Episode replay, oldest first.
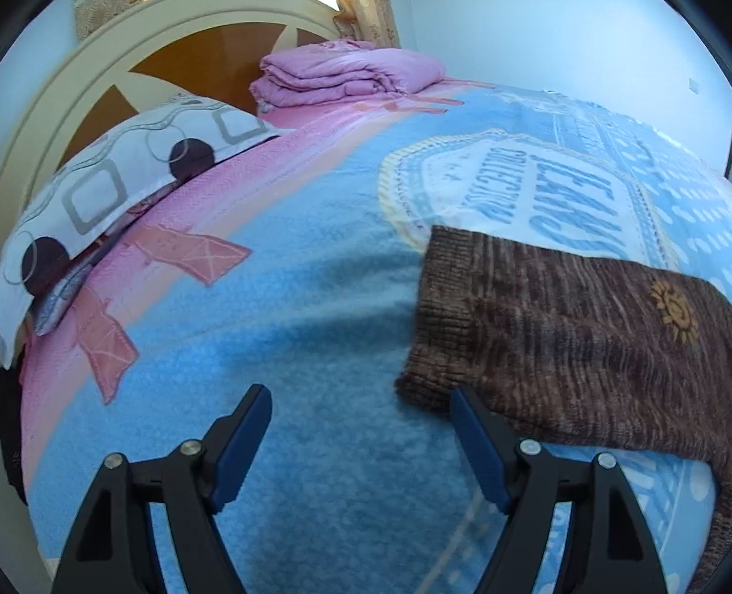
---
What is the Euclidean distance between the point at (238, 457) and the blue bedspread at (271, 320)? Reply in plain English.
Looks like 9.4 cm.
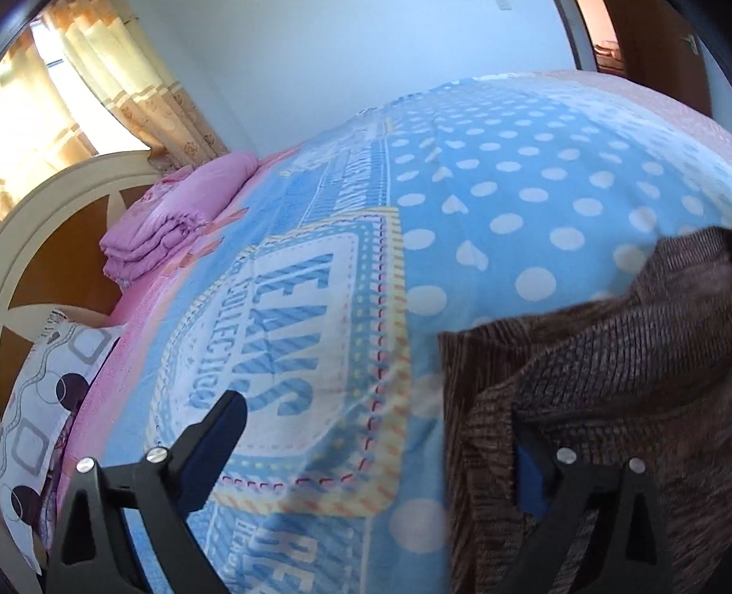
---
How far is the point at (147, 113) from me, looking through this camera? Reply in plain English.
82.0 cm from the camera.
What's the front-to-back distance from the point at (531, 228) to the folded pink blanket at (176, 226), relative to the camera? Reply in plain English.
The gap is 41.6 cm.
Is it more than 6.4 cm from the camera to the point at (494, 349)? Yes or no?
yes
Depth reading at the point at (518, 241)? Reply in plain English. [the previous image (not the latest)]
18.8 cm, roughly.
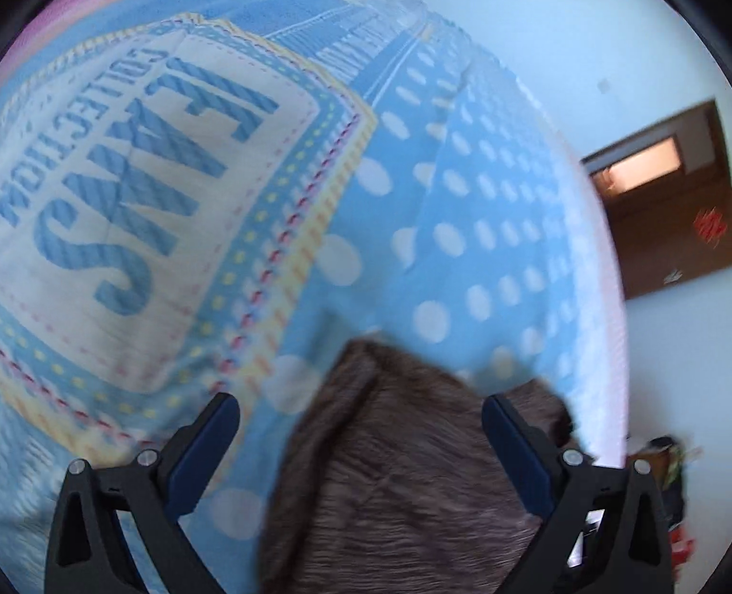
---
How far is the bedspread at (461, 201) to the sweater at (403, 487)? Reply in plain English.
The distance is about 23.6 cm.
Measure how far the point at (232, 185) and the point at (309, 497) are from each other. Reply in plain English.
Estimated: 16.4 cm.
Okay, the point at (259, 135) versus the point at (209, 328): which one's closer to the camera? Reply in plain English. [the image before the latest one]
That would be the point at (209, 328).
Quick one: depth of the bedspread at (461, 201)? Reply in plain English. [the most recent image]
Somewhere near 25.1 cm.
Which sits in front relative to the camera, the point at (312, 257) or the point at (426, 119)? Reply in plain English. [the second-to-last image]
It's the point at (312, 257).
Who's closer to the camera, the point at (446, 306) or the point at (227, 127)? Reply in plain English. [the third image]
The nearer one is the point at (227, 127).
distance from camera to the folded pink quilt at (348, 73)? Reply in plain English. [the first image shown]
Roughly 58.2 cm from the viewpoint.
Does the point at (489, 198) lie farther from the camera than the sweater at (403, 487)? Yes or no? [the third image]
yes
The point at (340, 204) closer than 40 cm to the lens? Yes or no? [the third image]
yes
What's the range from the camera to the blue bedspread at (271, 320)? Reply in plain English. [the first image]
The camera is 15.8 cm from the blue bedspread at (271, 320).
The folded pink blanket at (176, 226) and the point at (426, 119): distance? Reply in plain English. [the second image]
Approximately 66.0 cm.
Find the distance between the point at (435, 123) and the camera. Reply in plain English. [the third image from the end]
Estimated at 38.3 cm.
